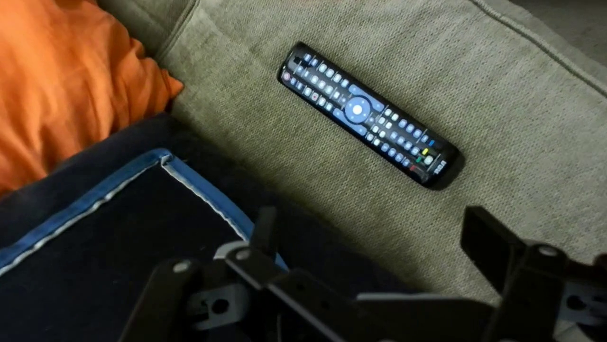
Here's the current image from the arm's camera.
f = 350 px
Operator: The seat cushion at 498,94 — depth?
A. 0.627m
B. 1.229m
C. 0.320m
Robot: C. 0.320m
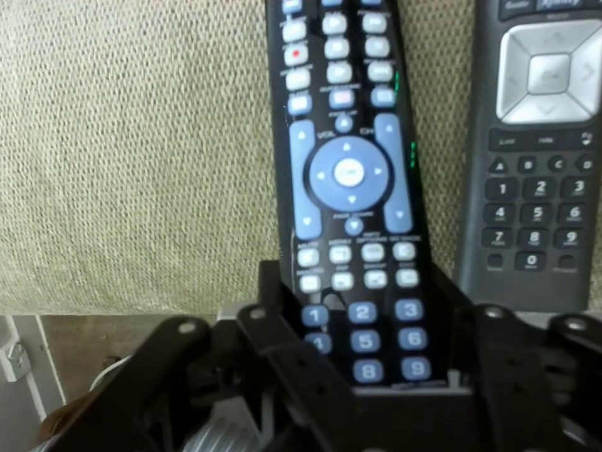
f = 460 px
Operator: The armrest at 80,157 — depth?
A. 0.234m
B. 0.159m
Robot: A. 0.234m
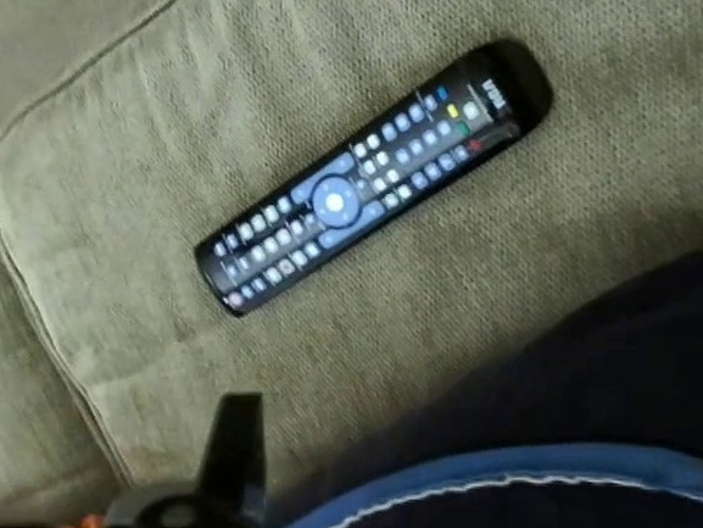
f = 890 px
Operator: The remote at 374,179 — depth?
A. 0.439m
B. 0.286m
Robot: A. 0.439m
